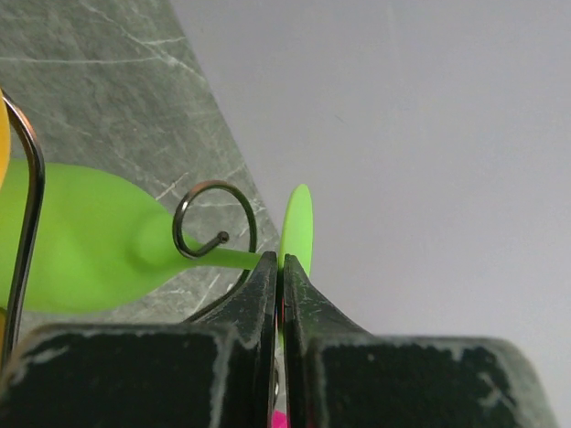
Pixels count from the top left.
Question: the surface at (54, 161) further from lens than the surface at (498, 52)
Write 1 for yes and 0 for no.
Answer: 1

Question: Tell me the distance from the viewpoint to the surface at (214, 225).
Answer: about 24.0 inches

Question: Estimate the camera's range to the surface at (475, 31).
Answer: about 13.5 inches

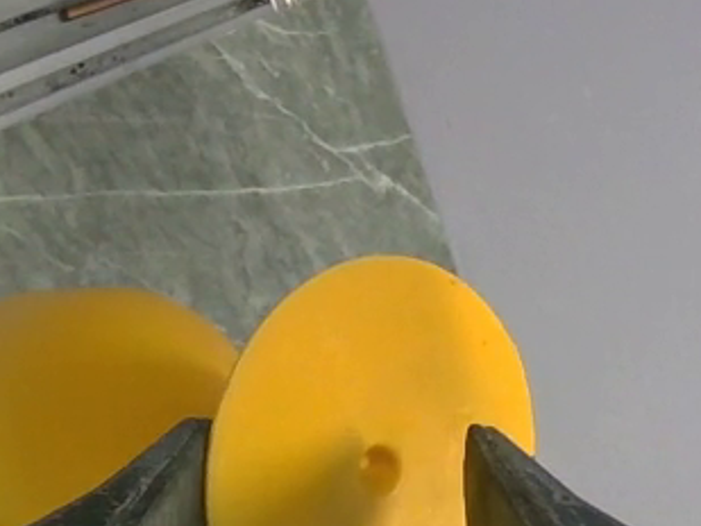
Question: the surface at (345, 518) further from lens than the surface at (110, 520)
Write 1 for yes and 0 for no.
Answer: 1

Question: Tell me the distance from the viewpoint to the surface at (94, 205).
Answer: about 19.0 inches

Question: Estimate the camera's range to the surface at (391, 153).
Answer: about 25.3 inches

